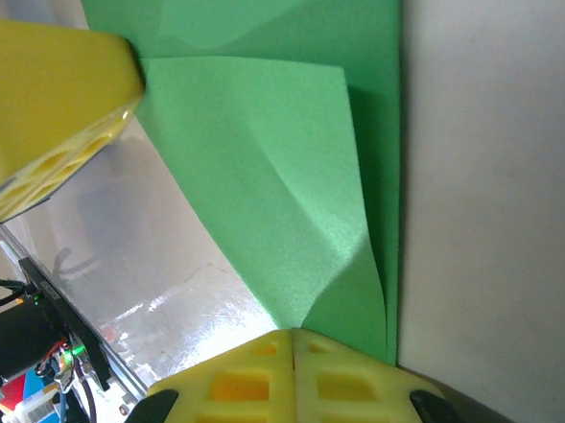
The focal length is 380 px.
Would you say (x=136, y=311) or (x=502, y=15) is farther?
(x=136, y=311)

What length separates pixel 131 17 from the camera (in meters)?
0.091

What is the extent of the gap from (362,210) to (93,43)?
0.072 m

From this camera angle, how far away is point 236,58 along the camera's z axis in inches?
2.76

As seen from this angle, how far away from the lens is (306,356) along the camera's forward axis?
0.246ft

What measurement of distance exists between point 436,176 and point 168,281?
4.62 inches

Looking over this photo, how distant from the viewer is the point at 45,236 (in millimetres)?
303

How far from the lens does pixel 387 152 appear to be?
0.056 meters

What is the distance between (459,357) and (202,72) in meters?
0.072

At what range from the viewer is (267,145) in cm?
7.3

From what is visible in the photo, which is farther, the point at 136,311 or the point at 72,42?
the point at 136,311

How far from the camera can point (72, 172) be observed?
0.380ft

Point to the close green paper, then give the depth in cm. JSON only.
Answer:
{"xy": [272, 176], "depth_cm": 7.6}

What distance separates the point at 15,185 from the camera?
85 millimetres

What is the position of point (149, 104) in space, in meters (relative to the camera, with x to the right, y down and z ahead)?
(-0.035, -0.028, 0.100)

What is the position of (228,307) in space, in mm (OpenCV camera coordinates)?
(-16, 30, 116)

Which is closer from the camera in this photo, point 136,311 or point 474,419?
point 474,419

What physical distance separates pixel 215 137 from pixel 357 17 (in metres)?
0.043
